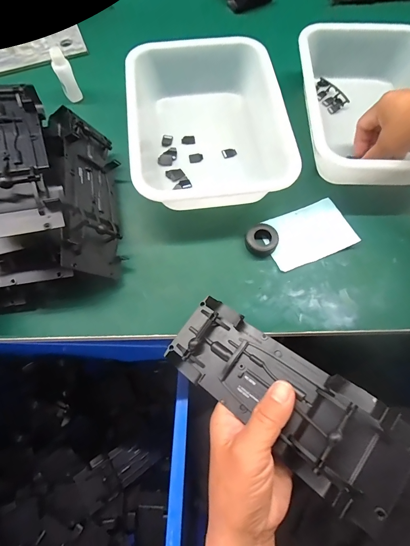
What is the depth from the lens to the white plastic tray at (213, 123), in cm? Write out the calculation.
Edge pixels: (127, 136), (295, 137)
Physical size parallel to the image plane ≈ 21.6 cm
Apparent size = √((295 - 127)² + (137 - 136)²) = 168 px
Focal length ≈ 290 px
Distance = focal length · physical size / apparent size = 290 · 21.6 / 168 = 37.3 cm
